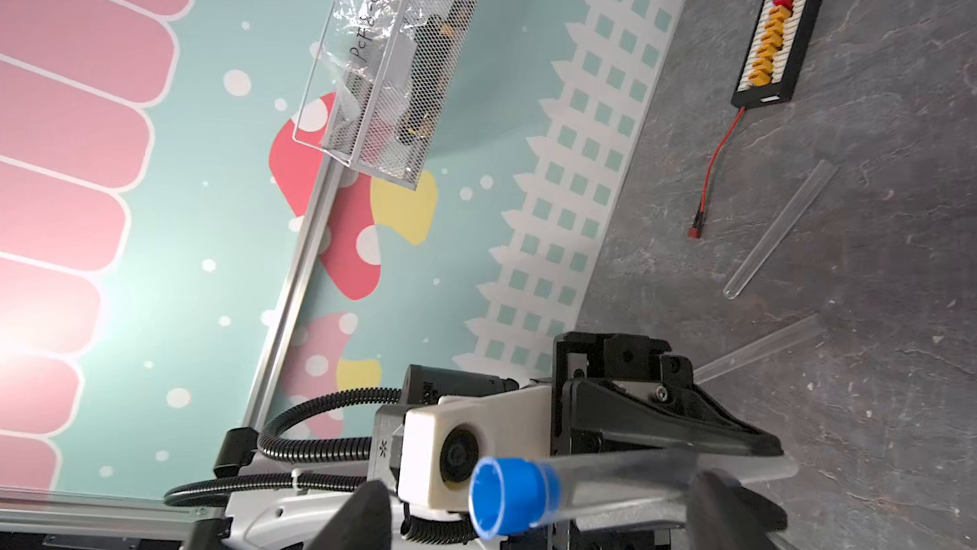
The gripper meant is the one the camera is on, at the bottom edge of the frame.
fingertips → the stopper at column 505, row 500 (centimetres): 1.5
